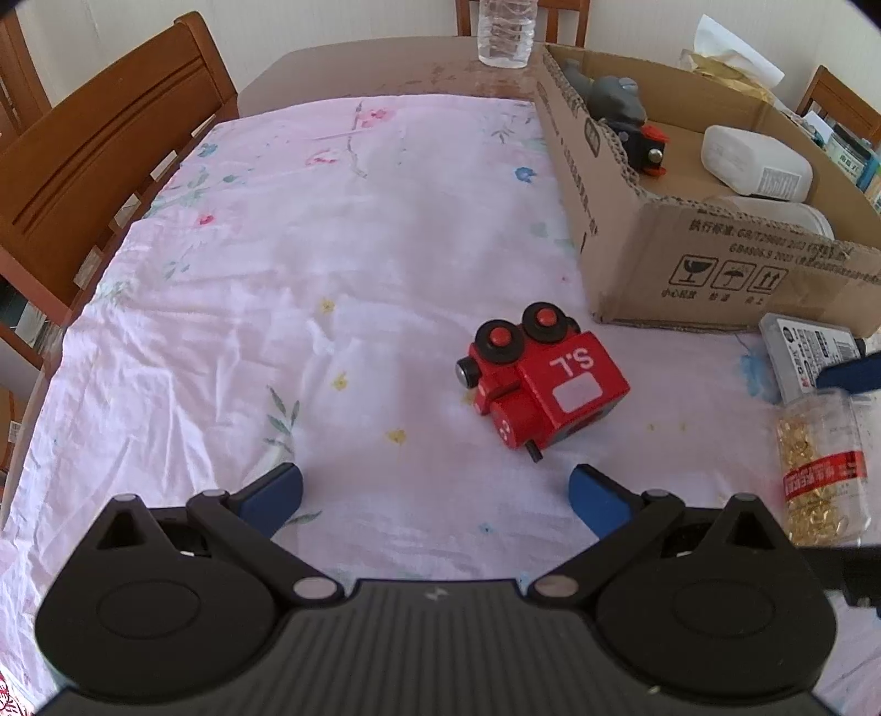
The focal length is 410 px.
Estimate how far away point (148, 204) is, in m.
0.260
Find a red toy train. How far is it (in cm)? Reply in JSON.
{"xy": [545, 379], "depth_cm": 14.2}
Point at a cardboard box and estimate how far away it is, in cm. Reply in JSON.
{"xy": [662, 257], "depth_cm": 14.4}
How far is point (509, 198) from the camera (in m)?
0.236
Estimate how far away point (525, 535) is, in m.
0.141
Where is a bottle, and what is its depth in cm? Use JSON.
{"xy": [506, 28], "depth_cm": 33.6}
